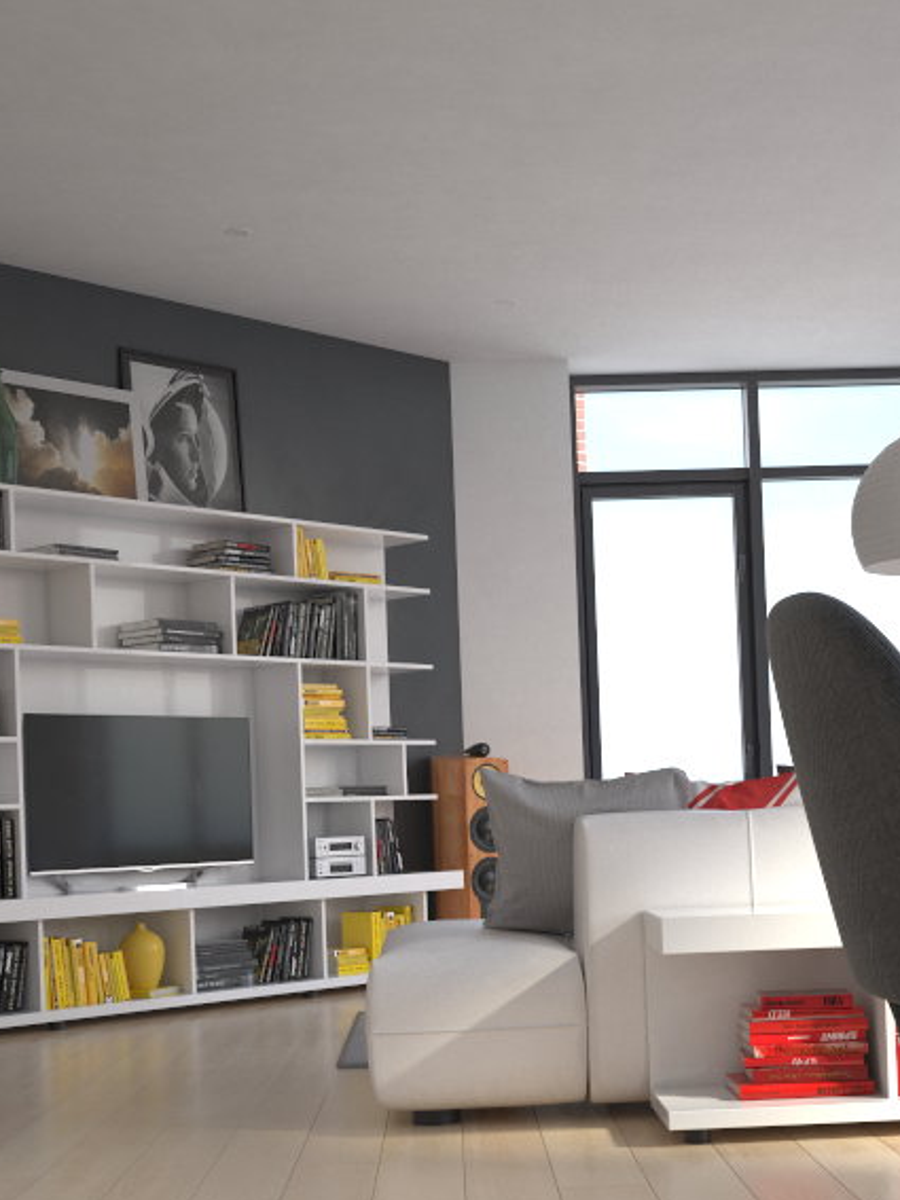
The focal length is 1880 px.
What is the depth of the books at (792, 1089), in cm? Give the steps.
Edge pixels: (729, 1086), (875, 1086)
Physical size ≈ 33.2 cm
Size in pixels = 875 - 729 = 146 px
Depth = focal length · physical size / size in pixels = 1880 · 33.2 / 146 = 427.5 cm
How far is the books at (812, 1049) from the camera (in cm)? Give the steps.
Edge pixels: (741, 1052), (868, 1049)
Physical size ≈ 29.1 cm
Size in pixels = √((868 - 741)² + (1052 - 1049)²) = 127 px
Depth = focal length · physical size / size in pixels = 1880 · 29.1 / 127 = 430.8 cm
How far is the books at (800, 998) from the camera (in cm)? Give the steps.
Edge pixels: (758, 1001), (853, 999)
Physical size ≈ 21.8 cm
Size in pixels = √((853 - 758)² + (1001 - 999)²) = 95 px
Depth = focal length · physical size / size in pixels = 1880 · 21.8 / 95 = 431.4 cm
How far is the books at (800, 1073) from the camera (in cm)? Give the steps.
Edge pixels: (731, 1074), (868, 1071)
Physical size ≈ 31.4 cm
Size in pixels = √((868 - 731)² + (1074 - 1071)²) = 137 px
Depth = focal length · physical size / size in pixels = 1880 · 31.4 / 137 = 430.9 cm
